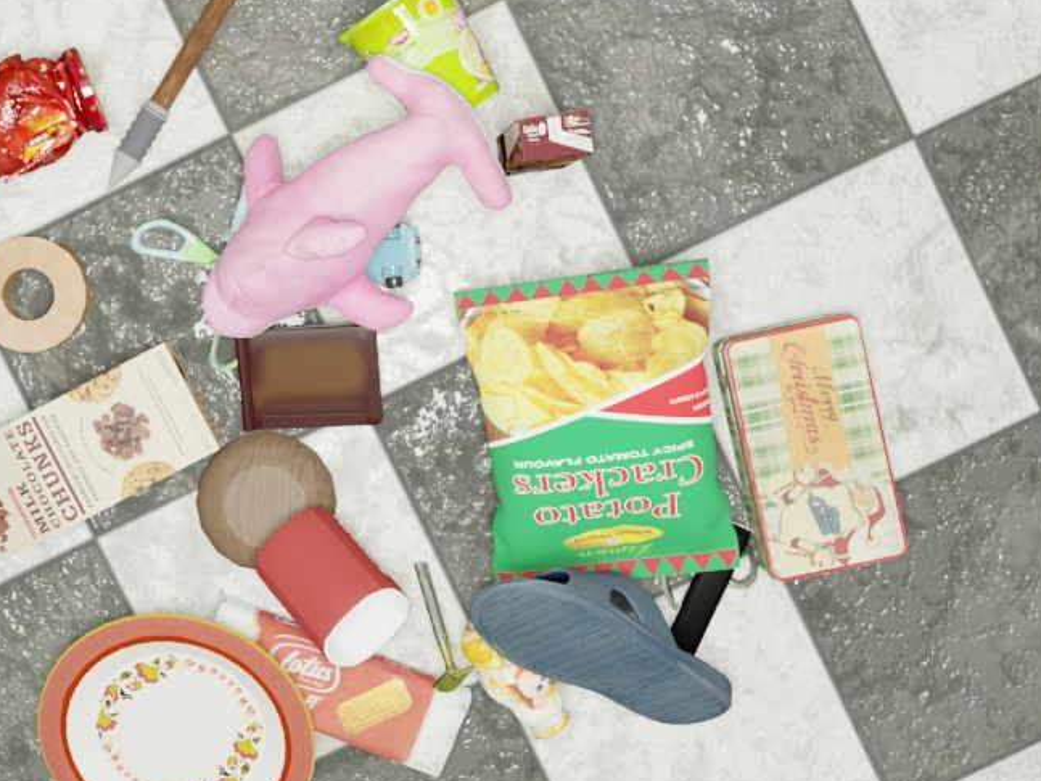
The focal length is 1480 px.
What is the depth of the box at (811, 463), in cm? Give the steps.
Edge pixels: (784, 325), (836, 570)
True span across the line of sight ≈ 20.3 cm
Span in the image = √((836 − 784)² + (570 − 325)²) = 250 px
Depth = focal length × true span / span in the image = 1480 × 20.3 / 250 = 120.2 cm
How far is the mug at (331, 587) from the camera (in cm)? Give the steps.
Edge pixels: (278, 528), (383, 646)
True span across the line of sight ≈ 12.7 cm
Span in the image = √((383 − 278)² + (646 − 528)²) = 158 px
Depth = focal length × true span / span in the image = 1480 × 12.7 / 158 = 119.0 cm
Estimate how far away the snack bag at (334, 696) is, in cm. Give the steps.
Edge pixels: (213, 618), (466, 718)
True span across the line of sight ≈ 22.4 cm
Span in the image = √((466 − 213)² + (718 − 618)²) = 272 px
Depth = focal length × true span / span in the image = 1480 × 22.4 / 272 = 121.9 cm
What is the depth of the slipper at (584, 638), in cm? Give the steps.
Edge pixels: (472, 596), (731, 701)
True span across the line of sight ≈ 22.1 cm
Span in the image = √((731 − 472)² + (701 − 596)²) = 279 px
Depth = focal length × true span / span in the image = 1480 × 22.1 / 279 = 117.2 cm
